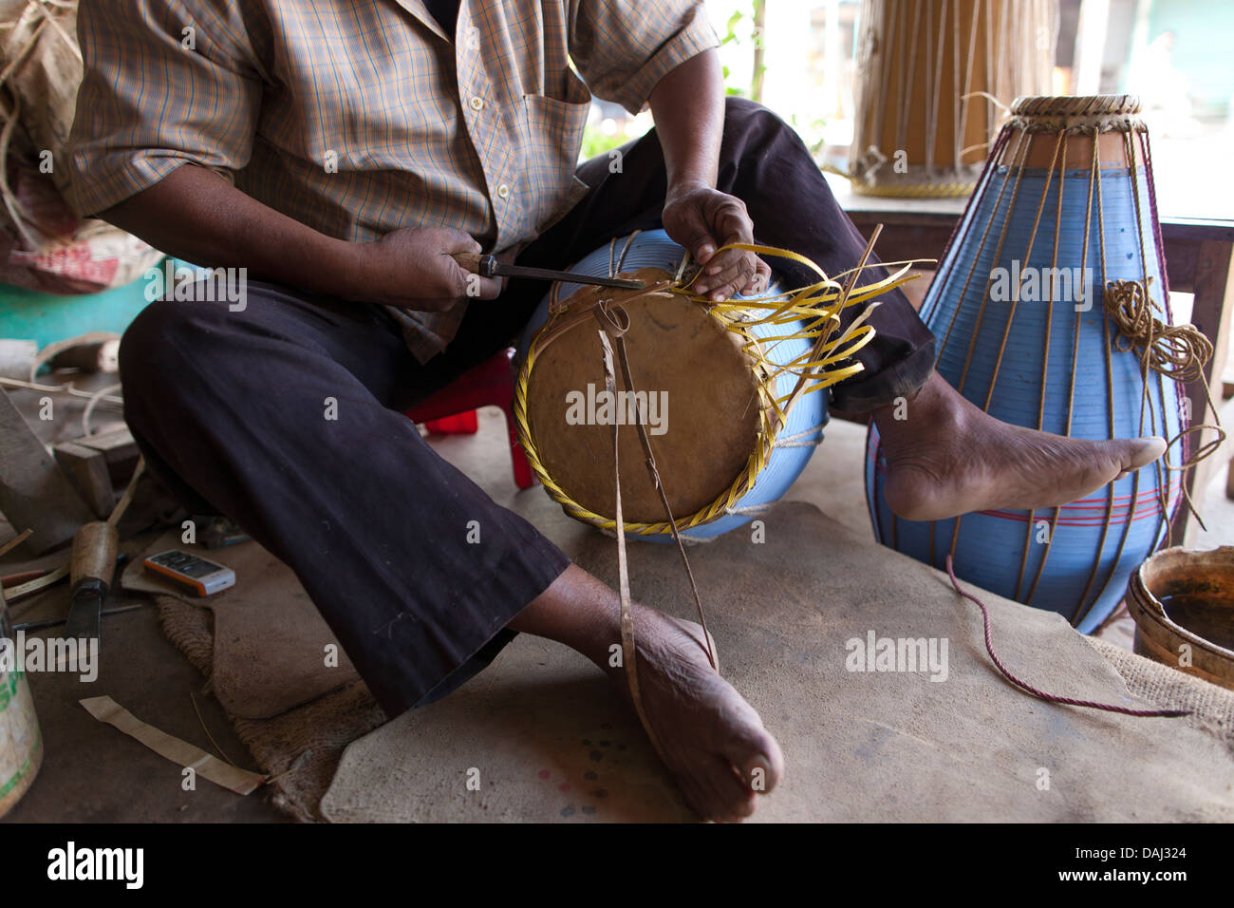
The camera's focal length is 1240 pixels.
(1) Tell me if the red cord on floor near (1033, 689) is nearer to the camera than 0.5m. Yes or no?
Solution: no
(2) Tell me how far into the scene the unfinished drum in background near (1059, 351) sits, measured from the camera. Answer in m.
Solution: 1.200m
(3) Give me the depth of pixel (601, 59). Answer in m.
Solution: 1.193m
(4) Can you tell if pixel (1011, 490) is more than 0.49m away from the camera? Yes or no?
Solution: yes
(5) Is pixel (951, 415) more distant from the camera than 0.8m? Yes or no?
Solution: yes
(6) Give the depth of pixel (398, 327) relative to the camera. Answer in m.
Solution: 1.151m
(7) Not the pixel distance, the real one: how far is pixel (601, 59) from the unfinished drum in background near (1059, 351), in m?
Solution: 0.526m
